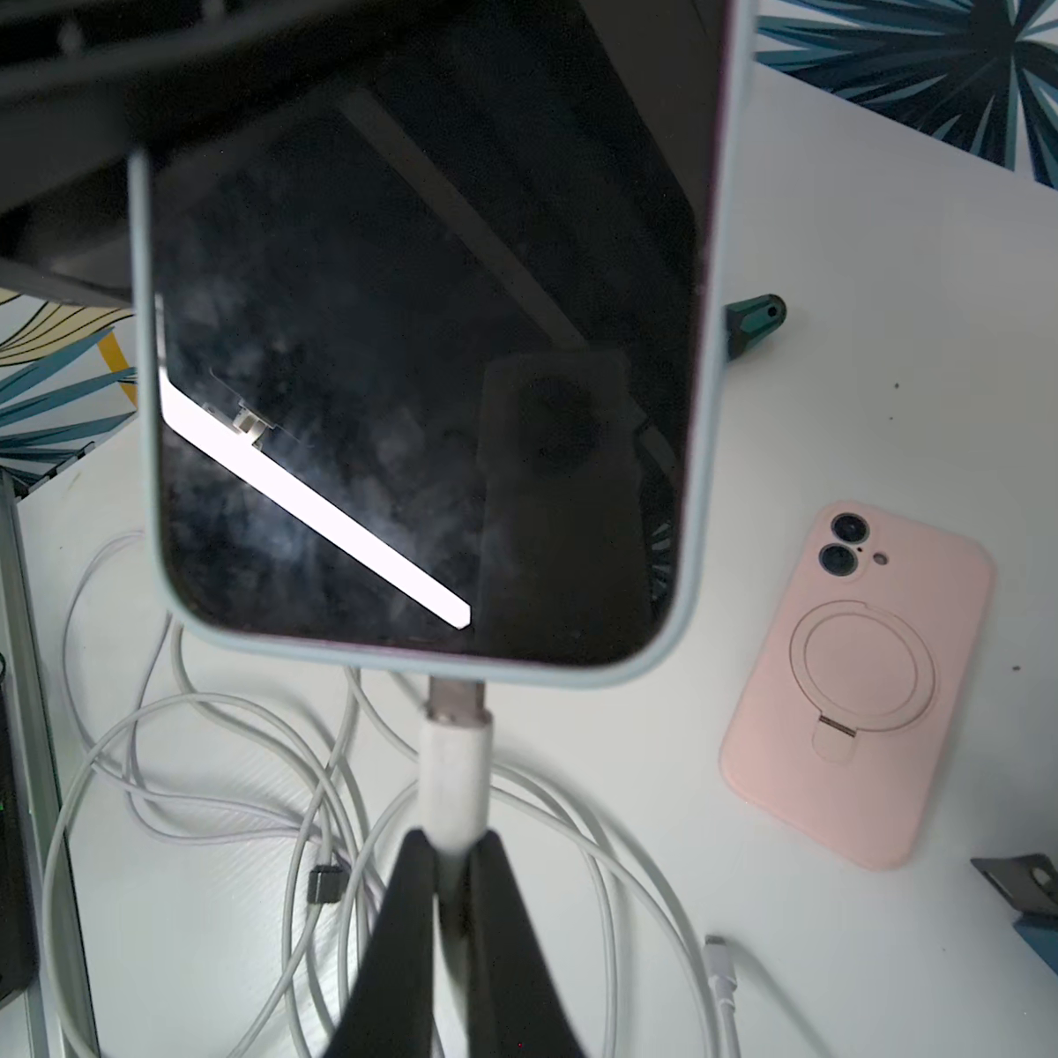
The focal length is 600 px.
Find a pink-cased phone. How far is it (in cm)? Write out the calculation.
Pixel: (860, 685)
Edge pixels: (805, 832), (909, 519)
Apparent span = √((909 - 805)² + (832 - 519)²) = 330 px
Real span ≈ 15.4 cm
Distance from the camera = focal length × real span / apparent span = 600 × 15.4 / 330 = 28.0 cm
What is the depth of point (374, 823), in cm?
31.5
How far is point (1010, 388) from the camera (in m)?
0.320
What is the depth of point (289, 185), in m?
0.067
